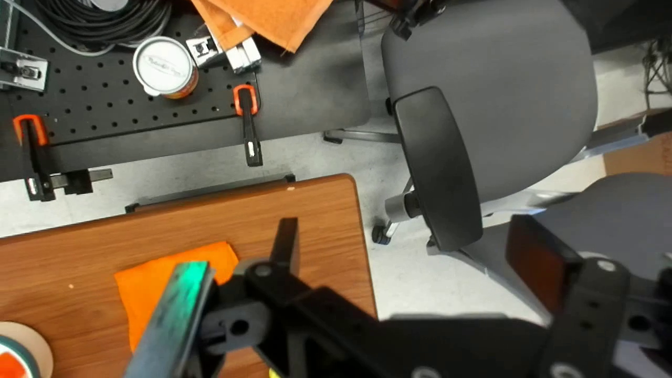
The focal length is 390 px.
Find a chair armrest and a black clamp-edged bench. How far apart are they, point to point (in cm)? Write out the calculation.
Chair armrest: at (438, 168), depth ≈ 55.1 cm
Black clamp-edged bench: at (121, 105), depth ≈ 50.1 cm
Difference across the image ≈ 43.3 cm
Depth difference = 55.1 − 50.1 = 5.0 cm
Total distance = √(difference across the image² + depth difference²) = √(43.3² + 5.0²) = 43.6 cm
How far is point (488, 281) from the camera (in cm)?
142.6
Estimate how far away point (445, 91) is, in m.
0.81
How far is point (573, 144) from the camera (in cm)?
88.2
